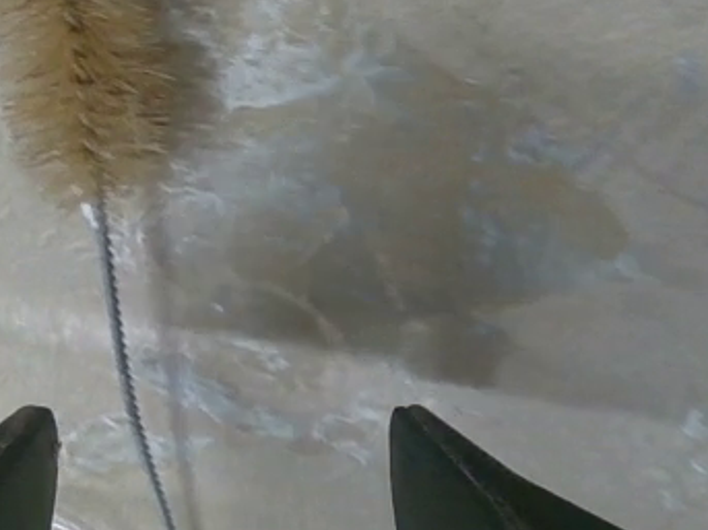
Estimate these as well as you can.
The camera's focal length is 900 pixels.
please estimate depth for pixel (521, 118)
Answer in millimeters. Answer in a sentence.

Looking through the camera, pixel (521, 118) is about 148 mm away.

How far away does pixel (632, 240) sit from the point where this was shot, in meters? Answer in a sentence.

The camera is separated from pixel (632, 240) by 0.152 m.

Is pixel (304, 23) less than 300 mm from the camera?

Yep.

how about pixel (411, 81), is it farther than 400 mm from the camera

Nope.

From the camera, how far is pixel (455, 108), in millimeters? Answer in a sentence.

The estimated depth of pixel (455, 108) from the camera is 148 mm.

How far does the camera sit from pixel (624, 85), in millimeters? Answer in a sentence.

The range from the camera to pixel (624, 85) is 145 mm.

